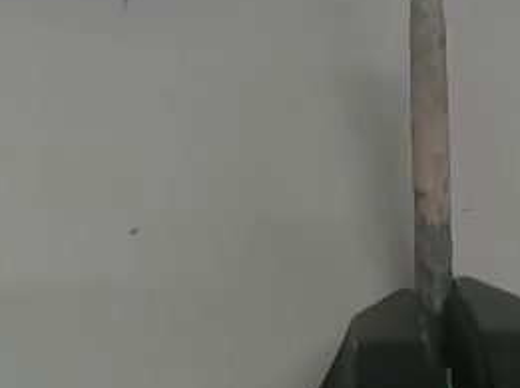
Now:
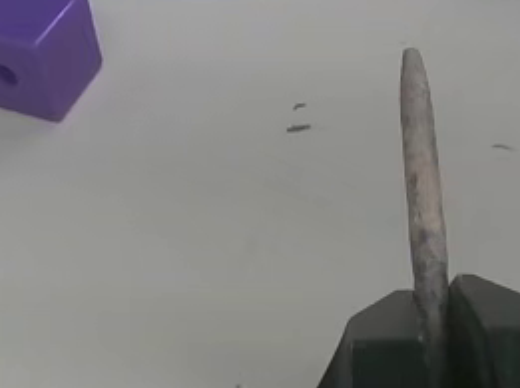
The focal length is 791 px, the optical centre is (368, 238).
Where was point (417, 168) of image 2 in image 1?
moved
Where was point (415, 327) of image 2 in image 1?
on the gripper
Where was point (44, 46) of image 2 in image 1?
out of view
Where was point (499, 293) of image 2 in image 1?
on the gripper
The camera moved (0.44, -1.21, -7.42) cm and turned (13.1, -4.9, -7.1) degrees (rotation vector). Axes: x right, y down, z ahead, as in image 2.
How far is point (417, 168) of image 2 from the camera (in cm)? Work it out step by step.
Same point in image 1: it moved, so can't triangulate
Depth ≈ 10.9 cm
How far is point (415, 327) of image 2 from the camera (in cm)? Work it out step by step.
Same point in image 1: it moves with the camera, so can't triangulate
Depth ≈ 8.3 cm
